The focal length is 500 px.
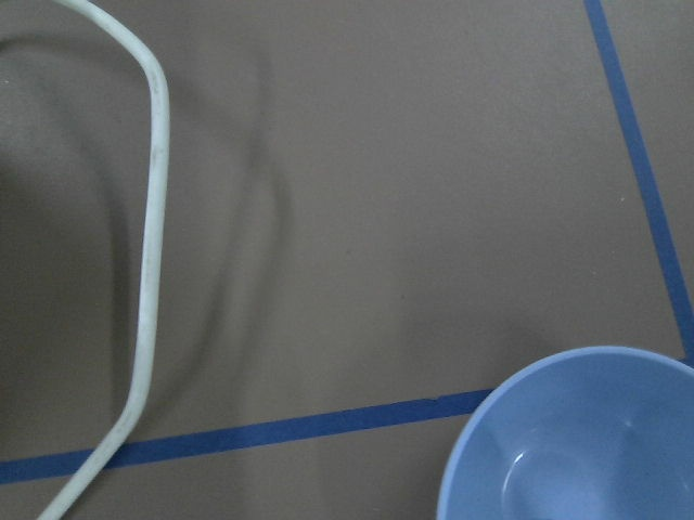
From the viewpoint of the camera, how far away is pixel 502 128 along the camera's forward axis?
0.273 meters

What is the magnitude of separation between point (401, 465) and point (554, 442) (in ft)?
0.229

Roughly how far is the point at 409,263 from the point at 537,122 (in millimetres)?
108

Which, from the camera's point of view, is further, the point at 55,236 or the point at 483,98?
the point at 483,98

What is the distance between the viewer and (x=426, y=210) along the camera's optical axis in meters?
0.259

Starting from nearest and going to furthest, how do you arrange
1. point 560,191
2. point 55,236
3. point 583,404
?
point 583,404 → point 55,236 → point 560,191

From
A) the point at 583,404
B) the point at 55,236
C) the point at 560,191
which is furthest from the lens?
the point at 560,191

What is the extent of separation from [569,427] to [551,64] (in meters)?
0.196

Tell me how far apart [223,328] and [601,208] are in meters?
0.202

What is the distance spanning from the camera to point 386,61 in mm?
279

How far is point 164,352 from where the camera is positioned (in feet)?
0.772

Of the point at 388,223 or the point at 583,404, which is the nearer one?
the point at 583,404

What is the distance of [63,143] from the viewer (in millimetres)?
254

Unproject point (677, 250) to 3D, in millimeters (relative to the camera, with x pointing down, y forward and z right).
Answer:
(-6, 260, 171)

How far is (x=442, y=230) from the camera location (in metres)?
0.256

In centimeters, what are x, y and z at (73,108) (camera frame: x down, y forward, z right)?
(-7.9, 25.8, -14.1)

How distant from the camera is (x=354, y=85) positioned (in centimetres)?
27.4

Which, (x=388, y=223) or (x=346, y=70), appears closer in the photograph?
(x=388, y=223)

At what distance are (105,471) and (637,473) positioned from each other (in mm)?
235

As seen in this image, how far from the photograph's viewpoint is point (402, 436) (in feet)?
0.760

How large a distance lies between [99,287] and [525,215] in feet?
0.704

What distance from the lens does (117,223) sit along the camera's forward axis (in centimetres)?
24.6

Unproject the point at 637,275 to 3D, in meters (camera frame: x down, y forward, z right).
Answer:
(0.007, 0.256, 0.148)
